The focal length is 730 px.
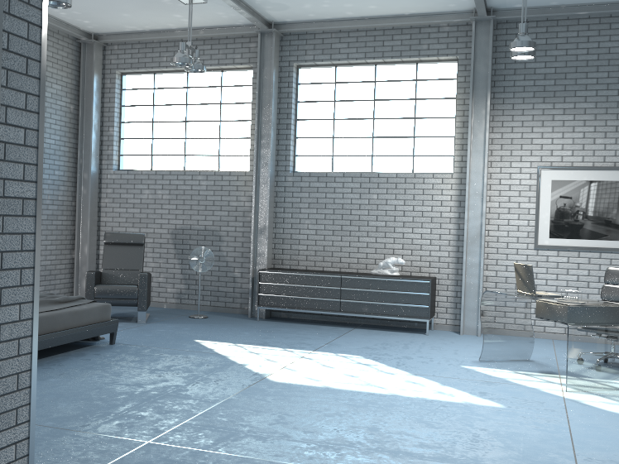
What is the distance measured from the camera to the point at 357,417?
198 inches

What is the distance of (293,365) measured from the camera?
6.76 metres

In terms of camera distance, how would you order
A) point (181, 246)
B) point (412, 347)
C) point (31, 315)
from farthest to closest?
point (181, 246) > point (412, 347) > point (31, 315)

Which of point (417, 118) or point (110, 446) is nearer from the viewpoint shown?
point (110, 446)

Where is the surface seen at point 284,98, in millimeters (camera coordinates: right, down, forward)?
(-350, -1847, 10116)

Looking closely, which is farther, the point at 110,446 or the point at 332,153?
the point at 332,153

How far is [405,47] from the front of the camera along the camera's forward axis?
964 cm

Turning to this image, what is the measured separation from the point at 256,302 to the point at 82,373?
3857mm

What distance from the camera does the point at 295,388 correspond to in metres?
5.82

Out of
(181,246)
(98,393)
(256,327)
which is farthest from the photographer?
(181,246)

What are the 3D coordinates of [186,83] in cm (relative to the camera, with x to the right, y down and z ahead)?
(-181, -218, 1073)

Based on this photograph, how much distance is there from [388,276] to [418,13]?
3.33 metres

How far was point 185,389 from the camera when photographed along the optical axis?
5608 millimetres

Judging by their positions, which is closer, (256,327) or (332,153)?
(256,327)

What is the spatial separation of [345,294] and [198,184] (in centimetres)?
278

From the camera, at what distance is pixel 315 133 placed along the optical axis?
1019cm

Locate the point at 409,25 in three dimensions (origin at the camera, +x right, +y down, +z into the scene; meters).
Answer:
(1.27, -2.64, 9.45)

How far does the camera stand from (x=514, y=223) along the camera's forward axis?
9.26 m

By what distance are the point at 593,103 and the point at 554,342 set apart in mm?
2888

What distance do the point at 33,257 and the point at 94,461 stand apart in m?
1.40

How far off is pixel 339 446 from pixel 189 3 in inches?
243

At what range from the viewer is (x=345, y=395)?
5648mm

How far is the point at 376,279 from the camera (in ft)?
30.3
